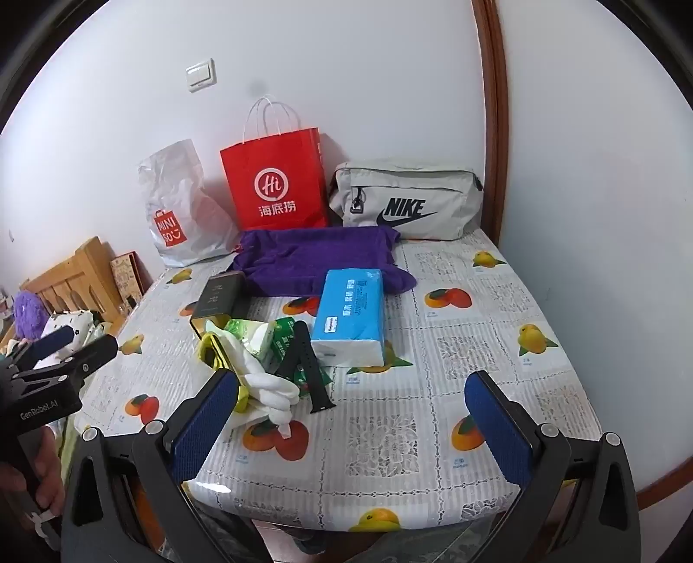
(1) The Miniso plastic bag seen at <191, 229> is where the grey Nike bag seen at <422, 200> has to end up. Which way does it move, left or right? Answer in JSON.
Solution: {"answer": "left"}
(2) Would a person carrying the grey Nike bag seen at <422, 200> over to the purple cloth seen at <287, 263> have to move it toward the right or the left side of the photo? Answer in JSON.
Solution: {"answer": "left"}
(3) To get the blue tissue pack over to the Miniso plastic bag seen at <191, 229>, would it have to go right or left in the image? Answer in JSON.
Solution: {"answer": "left"}
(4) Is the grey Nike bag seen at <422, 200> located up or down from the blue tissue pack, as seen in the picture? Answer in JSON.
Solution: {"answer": "up"}
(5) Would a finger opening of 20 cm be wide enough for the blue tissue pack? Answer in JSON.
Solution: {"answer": true}
